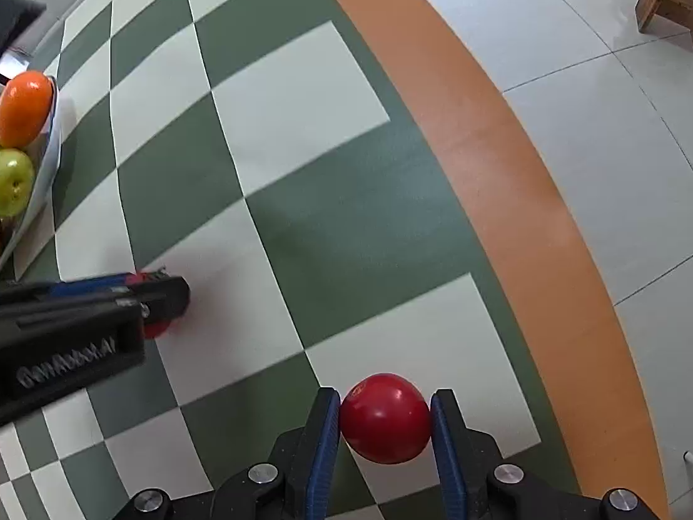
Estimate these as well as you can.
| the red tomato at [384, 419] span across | 32 mm |
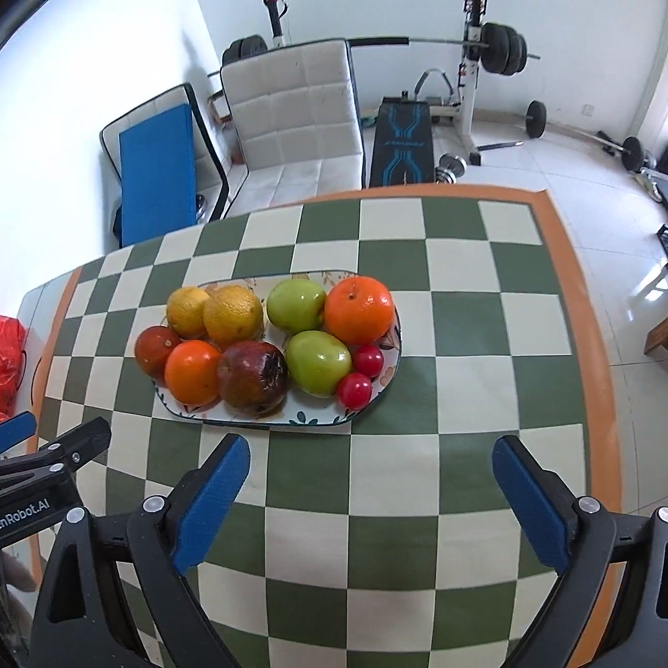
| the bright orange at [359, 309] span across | 60 mm |
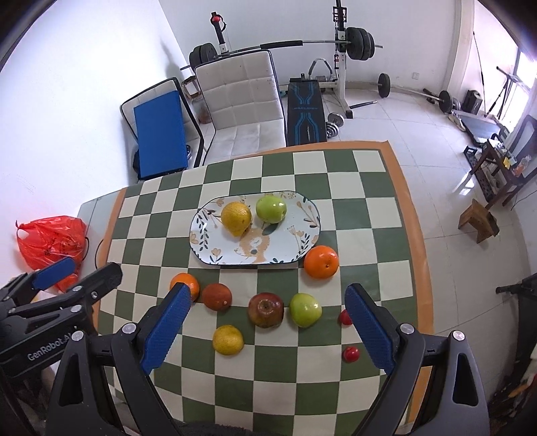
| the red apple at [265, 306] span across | 59 mm |
